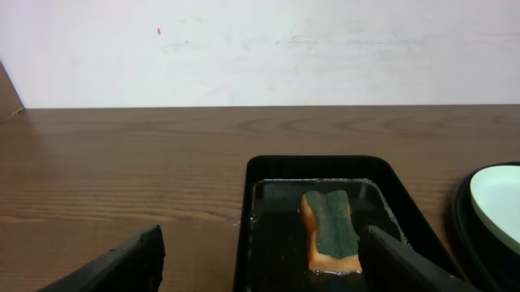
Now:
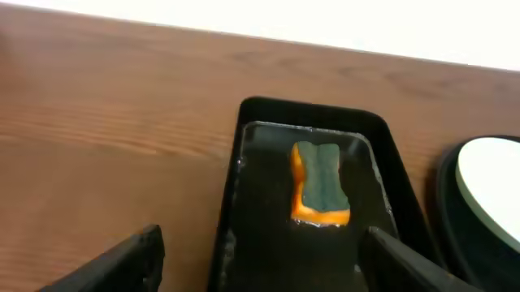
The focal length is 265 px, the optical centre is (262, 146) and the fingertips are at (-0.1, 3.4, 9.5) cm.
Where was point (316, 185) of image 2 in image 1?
[329, 231]
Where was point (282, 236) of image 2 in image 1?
[303, 287]
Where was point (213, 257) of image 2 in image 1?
out of view
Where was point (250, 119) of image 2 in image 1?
[258, 178]
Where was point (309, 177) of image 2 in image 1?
[321, 224]
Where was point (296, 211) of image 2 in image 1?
[313, 260]
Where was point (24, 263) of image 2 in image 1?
out of view
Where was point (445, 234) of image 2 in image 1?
[475, 266]
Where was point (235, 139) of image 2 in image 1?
[244, 197]
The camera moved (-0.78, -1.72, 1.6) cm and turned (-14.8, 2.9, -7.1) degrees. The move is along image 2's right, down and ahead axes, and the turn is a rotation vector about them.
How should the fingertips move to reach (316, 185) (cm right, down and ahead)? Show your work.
In image 1: (329, 231)
Lens distortion: small
Without the rotation = (329, 231) rotated by (14.8, -2.9, 7.1) degrees = (306, 166)
Shift in y = 166 − 185 = -19 px
Pixels from centre = 166 − 146 = 20 px
Depth = (focal length × move down − pixels from centre × move ahead) ÷ shift = (265 × (-1.72) − 20 × 1.6) ÷ (-19) = (-455.8 − 32) ÷ (-19) = -487.8 ÷ (-19) = 25.7 cm
Right of the camera = (x − centre x) × depth ÷ focal length = (316 − 262) × 25.7 ÷ 265 = 5.2 cm
Down from the camera = (y − centre y) × depth ÷ focal length = (185 − 146) × 25.7 ÷ 265 = 3.8 cm
From the fingertips = (right, down, depth) − fingertips = (5.2, 3.8, 25.7) − (-0.1, 3.4, 9.5) = (5.3, 0.4, 16.2) cm
Between the fingers? no
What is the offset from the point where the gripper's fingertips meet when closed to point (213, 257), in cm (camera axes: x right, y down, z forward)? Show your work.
In image 1: out of view, so can't triangulate
Estimated depth ≈ 21.3 cm
Right of the camera = (x − centre x) × depth ÷ focal length = (213 − 262) × 21.3 ÷ 265 = -3.9 cm
Down from the camera = (y − centre y) × depth ÷ focal length = (257 − 146) × 21.3 ÷ 265 = 8.9 cm
From the fingertips = (right, down, depth) − fingertips = (-3.9, 8.9, 21.3) − (-0.1, 3.4, 9.5) = (-3.8, 5.5, 11.8) cm
Between the fingers? no
